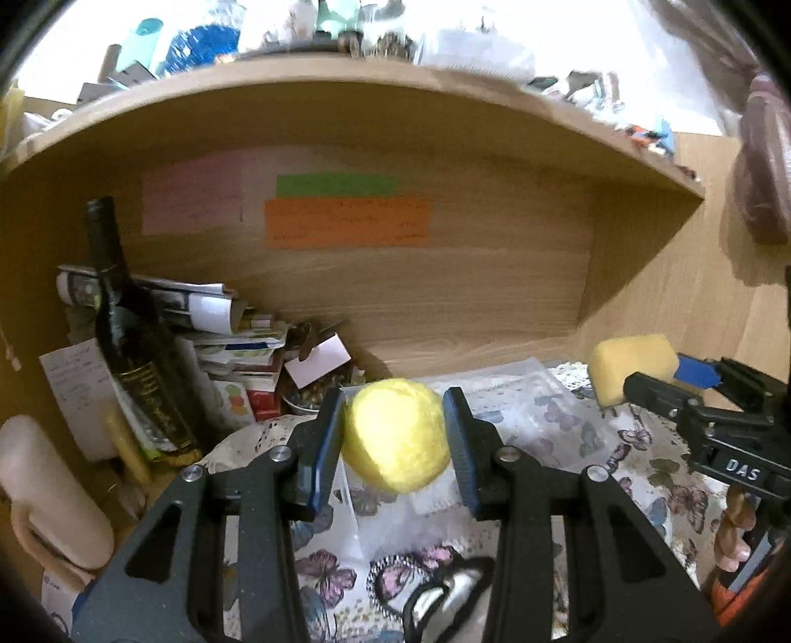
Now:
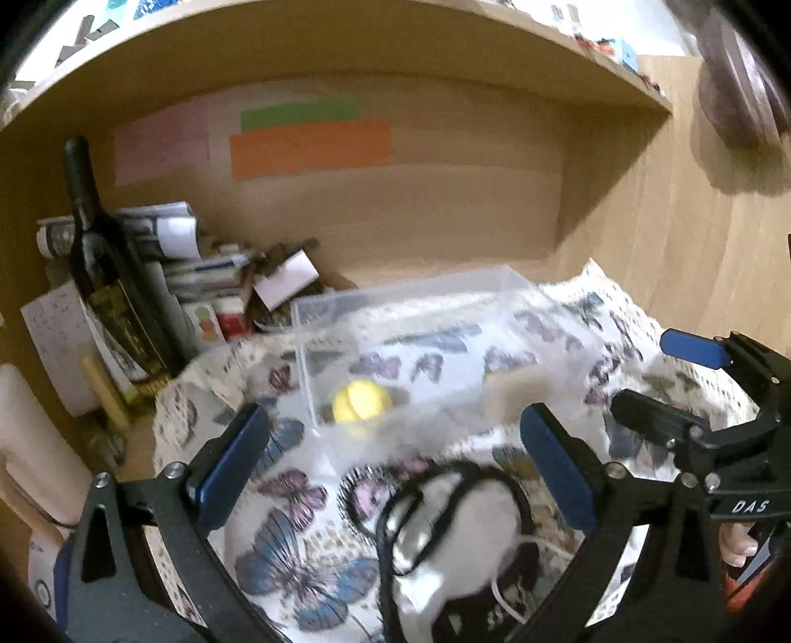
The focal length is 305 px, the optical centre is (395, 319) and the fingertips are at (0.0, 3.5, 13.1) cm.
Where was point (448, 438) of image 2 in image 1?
[470, 529]
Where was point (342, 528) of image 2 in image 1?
[369, 606]
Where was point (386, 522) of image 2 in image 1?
[413, 606]
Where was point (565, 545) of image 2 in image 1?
[563, 625]
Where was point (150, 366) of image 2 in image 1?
[179, 441]
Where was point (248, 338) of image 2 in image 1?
[279, 419]
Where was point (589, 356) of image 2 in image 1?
[602, 447]
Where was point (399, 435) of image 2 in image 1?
[423, 522]
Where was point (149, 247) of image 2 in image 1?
[180, 320]
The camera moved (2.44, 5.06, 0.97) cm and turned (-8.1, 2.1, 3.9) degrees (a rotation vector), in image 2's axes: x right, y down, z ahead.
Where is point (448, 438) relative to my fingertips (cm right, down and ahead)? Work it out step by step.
Same point in image 1: (470, 529)
Lens distortion: too large to triangulate
Depth ~ 22.4 cm
Right of the camera ~ 4.2 cm
Down from the camera ~ 9.3 cm
From the fingertips = (right, down, depth) - fingertips = (4.2, 9.3, 22.4) - (0.0, 3.5, 13.1) = (4.2, 5.8, 9.3) cm
Between the fingers? no
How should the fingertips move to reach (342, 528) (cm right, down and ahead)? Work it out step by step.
Same point in image 1: (369, 606)
Lens distortion: too large to triangulate
Depth ~ 16.9 cm
Right of the camera ~ -3.6 cm
Down from the camera ~ 14.2 cm
From the fingertips = (right, down, depth) - fingertips = (-3.6, 14.2, 16.9) - (0.0, 3.5, 13.1) = (-3.6, 10.7, 3.8) cm
Between the fingers? no
